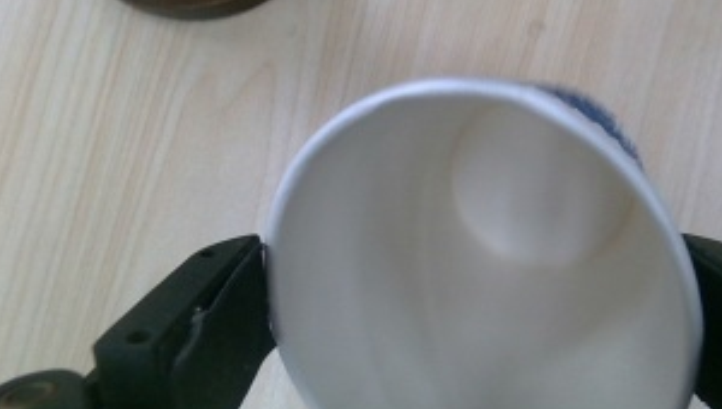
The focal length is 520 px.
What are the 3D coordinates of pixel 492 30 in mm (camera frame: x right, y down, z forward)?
(45, -60, 178)

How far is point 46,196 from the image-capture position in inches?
7.85

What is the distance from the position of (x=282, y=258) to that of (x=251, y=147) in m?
0.101

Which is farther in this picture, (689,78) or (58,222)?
(58,222)

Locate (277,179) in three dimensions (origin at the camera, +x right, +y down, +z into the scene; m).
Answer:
(-0.028, -0.009, 0.187)

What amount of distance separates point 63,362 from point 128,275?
0.131ft

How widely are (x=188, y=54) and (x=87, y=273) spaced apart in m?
0.086

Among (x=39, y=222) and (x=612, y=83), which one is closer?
(x=612, y=83)

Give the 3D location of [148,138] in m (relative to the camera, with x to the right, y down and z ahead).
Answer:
(-0.075, -0.023, 0.194)

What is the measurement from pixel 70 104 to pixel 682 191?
21.6 cm

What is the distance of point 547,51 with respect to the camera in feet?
0.573

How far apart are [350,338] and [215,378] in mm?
34

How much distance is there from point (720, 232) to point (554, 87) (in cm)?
7.4

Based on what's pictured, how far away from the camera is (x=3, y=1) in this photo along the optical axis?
0.671 ft

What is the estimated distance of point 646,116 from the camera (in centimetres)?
16.9

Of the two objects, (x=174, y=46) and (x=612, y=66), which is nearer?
(x=612, y=66)

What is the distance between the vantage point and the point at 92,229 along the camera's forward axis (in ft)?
0.645

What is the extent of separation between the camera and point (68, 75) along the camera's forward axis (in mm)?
200

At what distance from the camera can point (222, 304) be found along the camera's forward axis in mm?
79

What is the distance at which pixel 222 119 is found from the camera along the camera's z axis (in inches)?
7.51

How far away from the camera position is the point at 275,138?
0.615 ft
